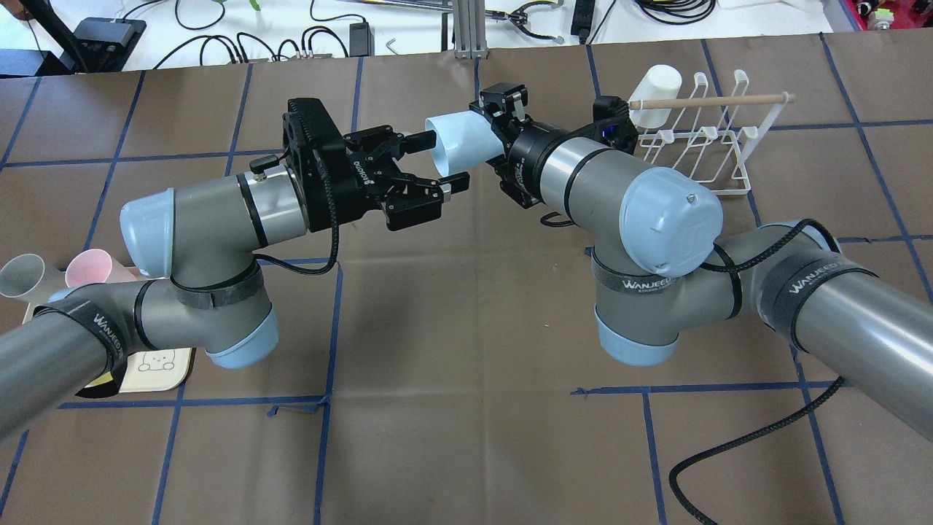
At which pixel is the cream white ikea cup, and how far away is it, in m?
(661, 82), 0.816 m
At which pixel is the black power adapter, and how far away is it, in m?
(582, 14), 1.187 m
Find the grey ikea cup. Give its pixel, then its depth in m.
(25, 278), 0.859 m
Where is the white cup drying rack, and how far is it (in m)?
(736, 154), 0.926 m
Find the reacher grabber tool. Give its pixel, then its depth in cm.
(517, 14), 121.5 cm
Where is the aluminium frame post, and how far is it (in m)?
(471, 44), 1.036 m
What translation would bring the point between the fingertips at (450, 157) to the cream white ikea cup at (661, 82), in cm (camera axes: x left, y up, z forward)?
-33.0, 16.9, 23.3
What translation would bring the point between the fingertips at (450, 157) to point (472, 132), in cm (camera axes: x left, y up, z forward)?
-2.6, 3.1, 0.5
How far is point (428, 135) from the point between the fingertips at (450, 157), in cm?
4.5
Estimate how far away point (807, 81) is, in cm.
99.4
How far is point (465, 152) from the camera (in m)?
0.59
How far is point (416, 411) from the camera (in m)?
0.78
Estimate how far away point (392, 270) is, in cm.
87.8
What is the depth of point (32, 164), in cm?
103.0
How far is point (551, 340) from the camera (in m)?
0.82
